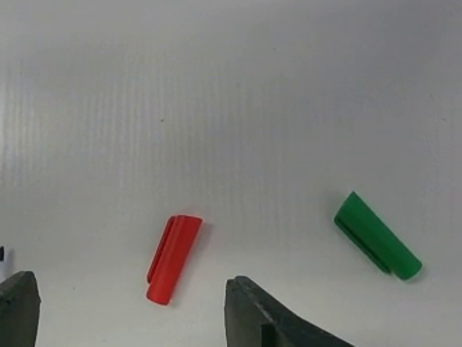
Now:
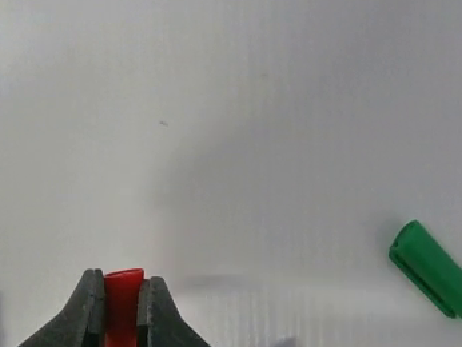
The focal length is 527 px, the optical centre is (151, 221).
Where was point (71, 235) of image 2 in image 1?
[89, 203]
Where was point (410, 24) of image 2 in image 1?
[346, 51]
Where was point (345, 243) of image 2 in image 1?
[302, 213]
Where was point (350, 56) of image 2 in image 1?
[303, 73]
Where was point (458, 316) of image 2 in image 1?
[391, 270]
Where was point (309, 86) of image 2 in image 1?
[273, 94]
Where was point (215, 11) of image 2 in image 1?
[206, 40]
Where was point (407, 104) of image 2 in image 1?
[346, 108]
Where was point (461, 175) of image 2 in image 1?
[389, 161]
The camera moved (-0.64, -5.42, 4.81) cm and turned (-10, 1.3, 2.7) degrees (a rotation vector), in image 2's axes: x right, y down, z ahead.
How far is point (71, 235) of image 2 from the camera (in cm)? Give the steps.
Match in image 1: (89, 203)
Lens distortion: small
Without the rotation = (89, 203) rotated by (10, -1.3, -2.7) degrees = (72, 113)
Parallax in y = 113 - 235 = -122 px
Pixels from centre = 113 - 221 = -108 px
Depth = (focal length * move down - pixels from centre * move ahead) / parallax = (527 * (-5.42) - (-108) * 4.81) / (-122) = (-2856.34 - (-519.48)) / (-122) = -2336.86 / (-122) = 19.2 cm
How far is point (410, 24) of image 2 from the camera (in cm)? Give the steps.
Match in image 1: (346, 51)
Lens distortion: small
Without the rotation = (346, 51) rotated by (10, -1.3, -2.7) degrees = (336, -66)
Parallax in y = -66 - 24 = -90 px
Pixels from centre = -66 - 221 = -287 px
Depth = (focal length * move down - pixels from centre * move ahead) / parallax = (527 * (-5.42) - (-287) * 4.81) / (-90) = (-2856.34 - (-1380.47)) / (-90) = -1475.87 / (-90) = 16.4 cm
